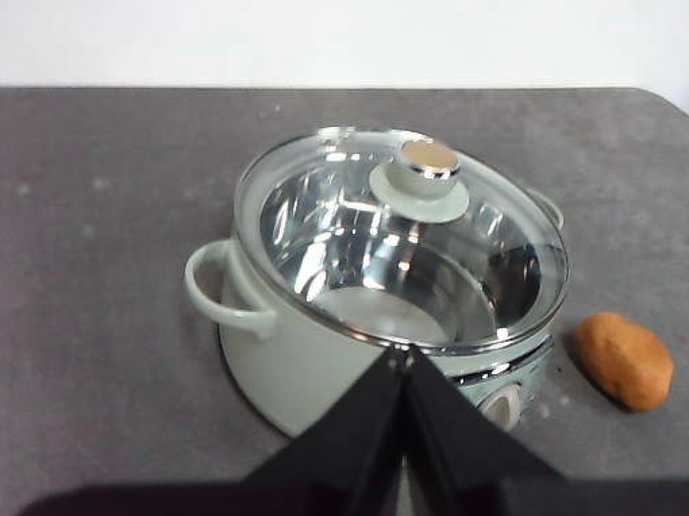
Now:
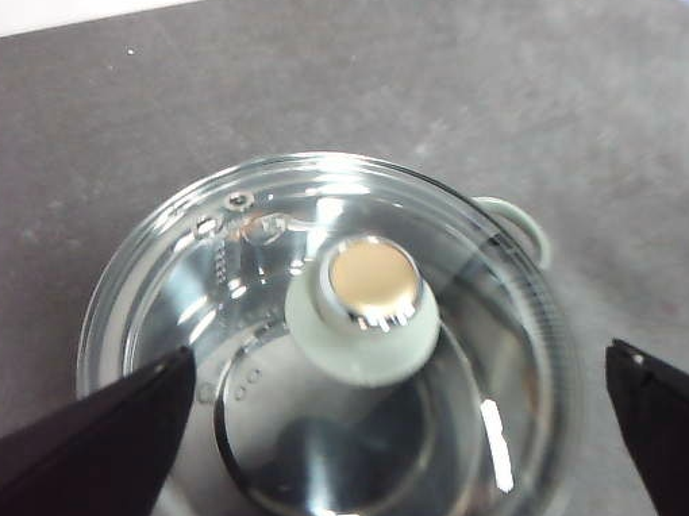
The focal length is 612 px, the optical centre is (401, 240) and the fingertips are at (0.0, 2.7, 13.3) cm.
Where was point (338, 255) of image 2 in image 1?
[409, 143]
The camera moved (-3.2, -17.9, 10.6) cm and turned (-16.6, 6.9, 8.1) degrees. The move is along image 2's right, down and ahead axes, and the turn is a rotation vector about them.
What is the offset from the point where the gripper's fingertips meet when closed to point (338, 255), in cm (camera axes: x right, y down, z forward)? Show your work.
Same point in image 1: (409, 143)
Lens distortion: small
With the camera's turn undone = (409, 143) rotated by (16.6, -6.9, -8.1) degrees = (303, -49)
Parallax in y = -49 - 255 = -304 px
Pixels from centre = -49 - 240 = -289 px
Depth = (focal length * move down - pixels from centre * move ahead) / parallax = (612 * (-17.9) - (-289) * 10.6) / (-304) = (-10954.8 - (-3063.4)) / (-304) = -7891.4 / (-304) = 26.0 cm
Right of the camera = (x - centre x) * depth / focal length = (338 - 401) * 26.0 / 612 = -2.7 cm
Down from the camera = (y - centre y) * depth / focal length = (255 - 240) * 26.0 / 612 = 0.6 cm
From the fingertips = (right, down, depth) - fingertips = (-2.7, 0.6, 26.0) - (0.0, 2.7, 13.3) = (-2.7, -2.1, 12.7) cm
Would the fingertips close on that exact spot? no
